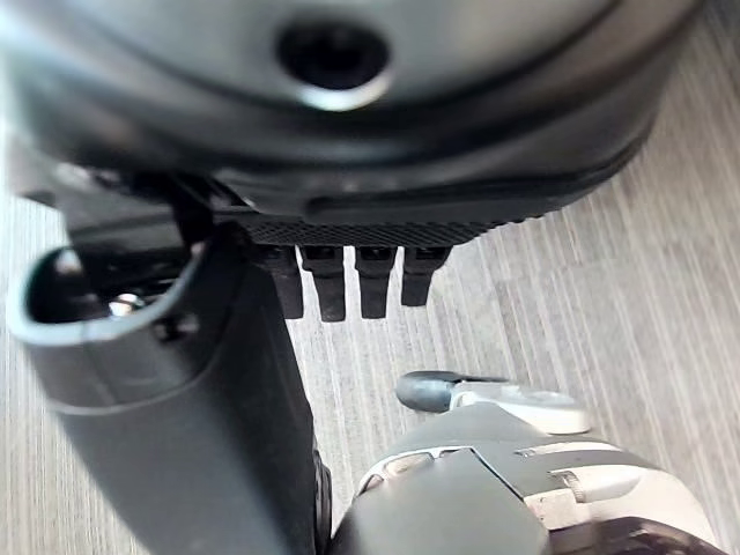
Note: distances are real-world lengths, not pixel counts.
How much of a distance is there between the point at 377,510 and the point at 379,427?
0.561m

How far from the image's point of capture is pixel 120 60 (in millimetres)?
42

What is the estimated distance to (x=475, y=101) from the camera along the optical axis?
0.048m

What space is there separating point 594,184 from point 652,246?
649 millimetres

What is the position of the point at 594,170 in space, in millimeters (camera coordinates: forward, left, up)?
(60, -39, 21)

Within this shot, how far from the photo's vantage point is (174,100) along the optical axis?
44 millimetres

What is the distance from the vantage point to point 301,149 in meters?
0.050

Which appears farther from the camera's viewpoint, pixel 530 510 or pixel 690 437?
pixel 690 437

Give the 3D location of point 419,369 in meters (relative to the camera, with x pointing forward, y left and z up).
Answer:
(0.636, -0.091, -0.146)

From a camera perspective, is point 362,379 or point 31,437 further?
point 31,437

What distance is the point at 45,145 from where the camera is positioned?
0.045 metres

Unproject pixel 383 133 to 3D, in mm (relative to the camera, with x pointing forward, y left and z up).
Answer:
(50, -2, 22)

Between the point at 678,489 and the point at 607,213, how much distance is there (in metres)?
0.542

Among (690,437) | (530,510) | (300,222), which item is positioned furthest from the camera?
(690,437)

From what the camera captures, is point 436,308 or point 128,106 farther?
point 436,308

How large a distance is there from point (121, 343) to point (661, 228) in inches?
28.62

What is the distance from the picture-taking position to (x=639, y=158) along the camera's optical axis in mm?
578

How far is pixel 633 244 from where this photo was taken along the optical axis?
56.8 cm

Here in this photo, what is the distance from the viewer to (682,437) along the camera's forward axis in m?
0.526

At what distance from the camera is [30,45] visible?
0.040 meters

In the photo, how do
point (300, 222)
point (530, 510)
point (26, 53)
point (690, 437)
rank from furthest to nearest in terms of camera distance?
1. point (690, 437)
2. point (530, 510)
3. point (300, 222)
4. point (26, 53)

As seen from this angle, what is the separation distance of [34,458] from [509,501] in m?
1.182

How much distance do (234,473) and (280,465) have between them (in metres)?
0.010
